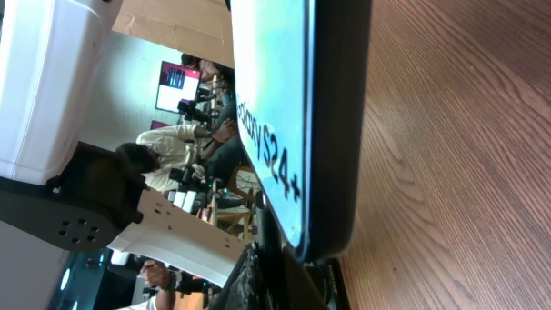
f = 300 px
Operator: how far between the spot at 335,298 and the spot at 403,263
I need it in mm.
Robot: 135
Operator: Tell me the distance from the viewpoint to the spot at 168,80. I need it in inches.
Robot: 93.8
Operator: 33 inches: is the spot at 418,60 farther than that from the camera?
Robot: No.
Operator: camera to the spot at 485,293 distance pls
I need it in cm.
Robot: 27.8
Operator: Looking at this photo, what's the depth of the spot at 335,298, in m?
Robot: 0.454
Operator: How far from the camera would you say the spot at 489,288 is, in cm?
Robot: 27.5
